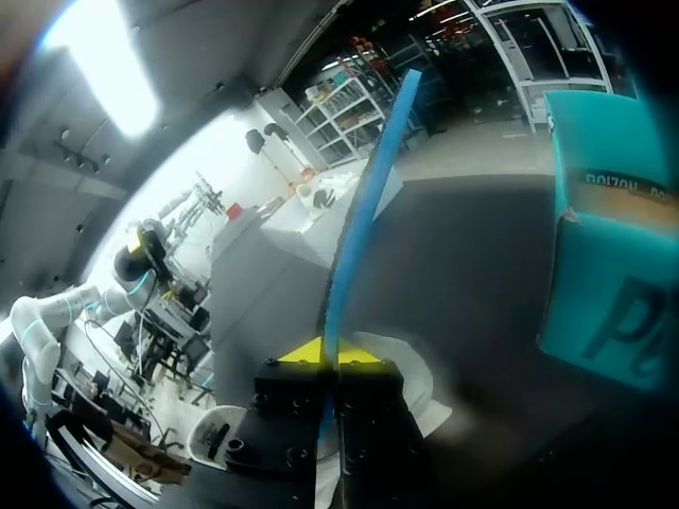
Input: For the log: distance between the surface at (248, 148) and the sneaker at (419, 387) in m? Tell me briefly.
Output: Approximately 4.98 metres.
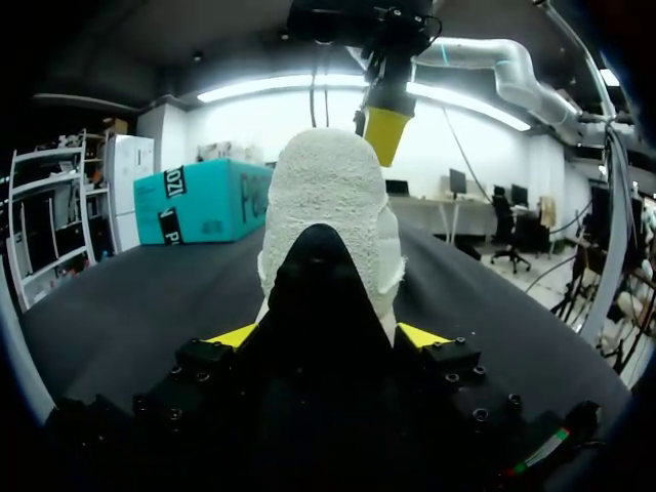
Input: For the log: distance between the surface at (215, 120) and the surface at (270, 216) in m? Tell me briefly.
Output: Approximately 3.93 metres.
